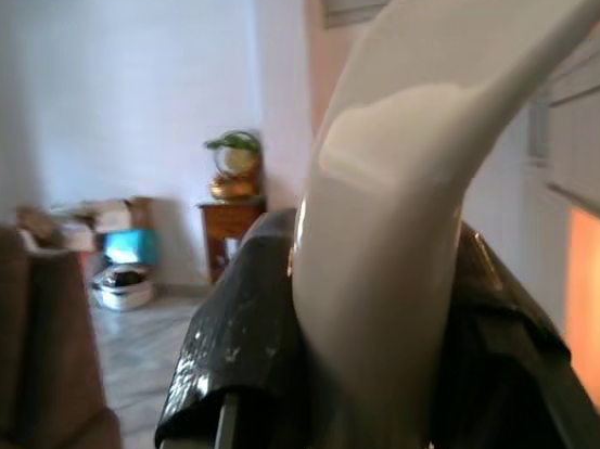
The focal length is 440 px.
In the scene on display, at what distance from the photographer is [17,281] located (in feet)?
2.804

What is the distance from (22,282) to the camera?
864mm

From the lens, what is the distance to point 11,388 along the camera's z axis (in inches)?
32.86

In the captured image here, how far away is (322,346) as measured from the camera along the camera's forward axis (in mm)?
62

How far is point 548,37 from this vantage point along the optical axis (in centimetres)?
6.6

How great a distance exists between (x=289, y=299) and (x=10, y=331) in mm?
962

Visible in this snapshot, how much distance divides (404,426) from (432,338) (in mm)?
14

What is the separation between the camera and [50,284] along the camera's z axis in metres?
0.906

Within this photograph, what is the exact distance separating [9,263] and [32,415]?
0.302 metres

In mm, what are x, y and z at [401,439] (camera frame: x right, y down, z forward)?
(15, 32, 65)

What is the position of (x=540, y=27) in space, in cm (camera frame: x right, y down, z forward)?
(3.6, -2.9, 6.6)

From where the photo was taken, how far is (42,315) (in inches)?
34.96

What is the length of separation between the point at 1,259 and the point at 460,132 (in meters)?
0.969

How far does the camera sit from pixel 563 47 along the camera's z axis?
6.7 centimetres

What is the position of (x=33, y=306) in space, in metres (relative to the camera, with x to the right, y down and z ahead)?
(-0.539, 0.165, 0.882)

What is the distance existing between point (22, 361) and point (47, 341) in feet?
0.178

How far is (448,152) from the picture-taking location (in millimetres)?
75
